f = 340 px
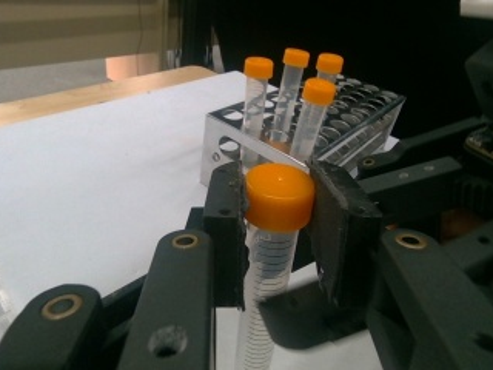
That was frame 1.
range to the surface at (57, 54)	141.5 cm
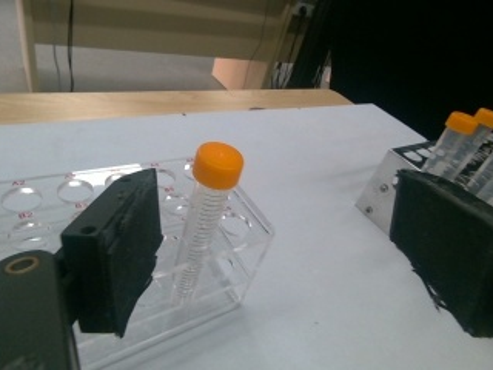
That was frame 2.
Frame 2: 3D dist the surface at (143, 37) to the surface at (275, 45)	67.4 cm
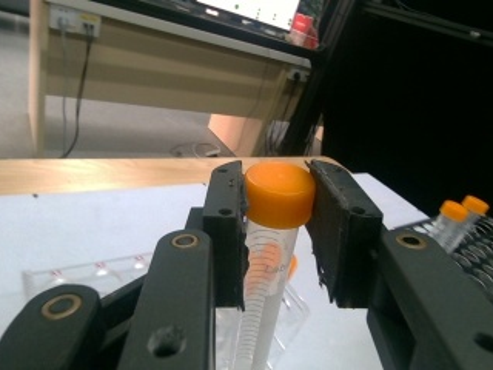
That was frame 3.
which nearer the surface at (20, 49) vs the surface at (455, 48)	The surface at (455, 48)
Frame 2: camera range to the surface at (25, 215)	15.3 cm
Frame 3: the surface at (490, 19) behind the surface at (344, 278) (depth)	92.9 cm
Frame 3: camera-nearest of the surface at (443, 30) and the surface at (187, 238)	The surface at (187, 238)
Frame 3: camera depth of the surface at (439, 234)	33.4 cm
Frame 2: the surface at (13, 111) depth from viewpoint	35.6 cm
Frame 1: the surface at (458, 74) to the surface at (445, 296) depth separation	80.5 cm
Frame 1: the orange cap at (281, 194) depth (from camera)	8.9 cm
